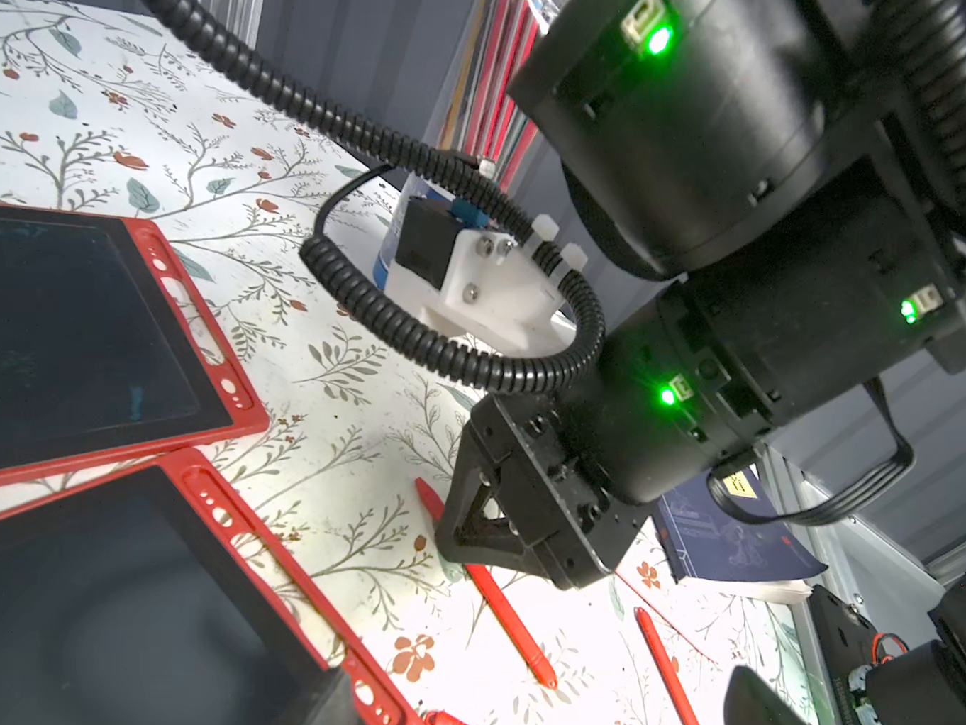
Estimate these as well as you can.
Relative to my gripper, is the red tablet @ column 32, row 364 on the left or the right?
Confirmed: left.

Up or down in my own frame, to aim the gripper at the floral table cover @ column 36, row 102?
Shift up.

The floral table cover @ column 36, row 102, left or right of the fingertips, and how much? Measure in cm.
28.9 cm to the left or so.

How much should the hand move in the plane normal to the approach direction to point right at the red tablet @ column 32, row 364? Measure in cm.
Move 19.0 cm to the left and 2.4 cm up.

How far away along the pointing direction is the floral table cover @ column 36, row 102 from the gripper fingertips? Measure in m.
About 0.262 m, forward only.

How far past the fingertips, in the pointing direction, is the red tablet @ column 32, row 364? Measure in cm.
Estimated 10.7 cm.

